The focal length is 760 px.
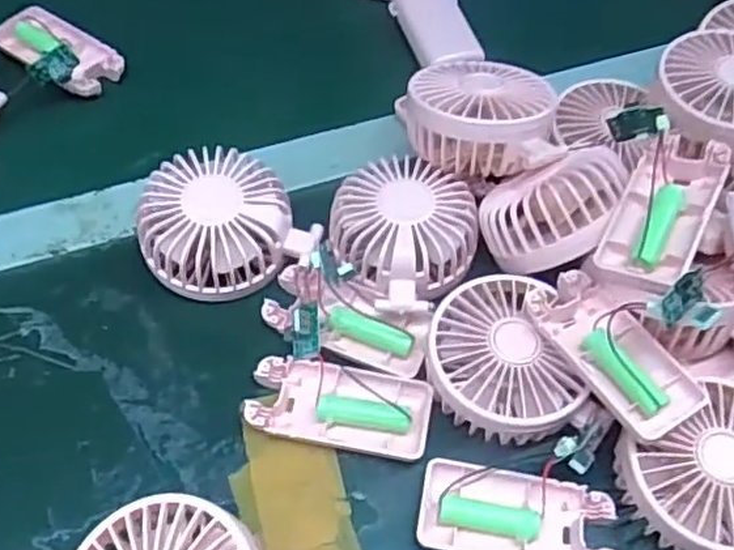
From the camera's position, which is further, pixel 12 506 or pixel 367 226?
pixel 367 226

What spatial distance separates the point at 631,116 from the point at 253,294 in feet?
0.756

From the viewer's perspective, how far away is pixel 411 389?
0.402m

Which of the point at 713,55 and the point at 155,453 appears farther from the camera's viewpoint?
the point at 713,55

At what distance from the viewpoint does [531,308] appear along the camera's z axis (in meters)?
0.382

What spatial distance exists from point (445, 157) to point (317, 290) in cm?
10.7

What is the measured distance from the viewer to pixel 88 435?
1.295 feet

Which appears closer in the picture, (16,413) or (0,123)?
(16,413)

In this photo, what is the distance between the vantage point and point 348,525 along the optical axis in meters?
0.372

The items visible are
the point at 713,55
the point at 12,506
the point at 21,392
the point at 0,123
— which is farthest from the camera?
the point at 0,123

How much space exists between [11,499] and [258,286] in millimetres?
165

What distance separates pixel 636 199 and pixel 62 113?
0.389 meters

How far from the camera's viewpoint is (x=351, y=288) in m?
0.432

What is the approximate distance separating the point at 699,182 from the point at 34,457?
1.223 ft

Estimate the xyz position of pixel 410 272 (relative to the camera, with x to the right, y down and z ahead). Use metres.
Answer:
(0.024, -0.001, 0.419)

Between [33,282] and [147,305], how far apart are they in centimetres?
6.7

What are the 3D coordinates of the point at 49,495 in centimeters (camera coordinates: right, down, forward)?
(-15.7, 10.9, 37.5)

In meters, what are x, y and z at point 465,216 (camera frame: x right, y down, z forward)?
(0.057, -0.034, 0.437)

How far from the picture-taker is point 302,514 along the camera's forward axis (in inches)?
14.77

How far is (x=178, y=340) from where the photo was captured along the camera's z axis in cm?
42.8

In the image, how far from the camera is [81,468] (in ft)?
1.261

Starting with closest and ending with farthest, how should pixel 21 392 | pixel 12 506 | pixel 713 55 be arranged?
1. pixel 12 506
2. pixel 21 392
3. pixel 713 55

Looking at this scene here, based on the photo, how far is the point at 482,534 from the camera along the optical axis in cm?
36.0
